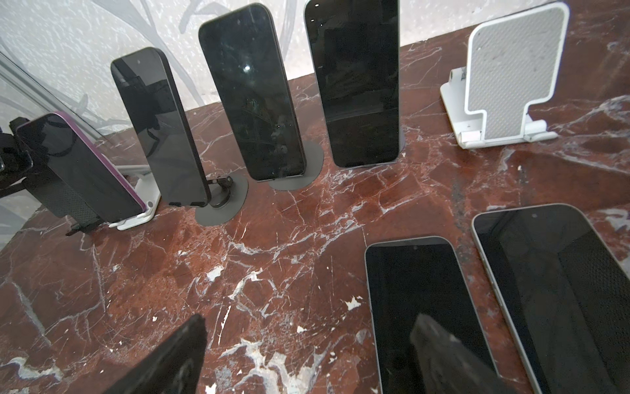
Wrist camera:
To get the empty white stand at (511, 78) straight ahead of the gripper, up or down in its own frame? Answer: To aim directly at the empty white stand at (511, 78), the end effector must shift, in its own frame, up.
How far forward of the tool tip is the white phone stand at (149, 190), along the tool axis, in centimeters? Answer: It's 28 centimeters.
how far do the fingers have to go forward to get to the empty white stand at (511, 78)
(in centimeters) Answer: Around 15 centimeters to go.
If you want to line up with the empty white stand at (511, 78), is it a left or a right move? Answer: Right, that's it.
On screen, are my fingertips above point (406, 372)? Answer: Yes.
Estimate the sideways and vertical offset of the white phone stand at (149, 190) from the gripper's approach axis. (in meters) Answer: The sideways and vertical offset from the gripper's axis to the white phone stand at (149, 190) is 0.26 meters to the left and 0.07 meters down.
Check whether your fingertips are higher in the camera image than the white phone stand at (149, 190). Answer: No.
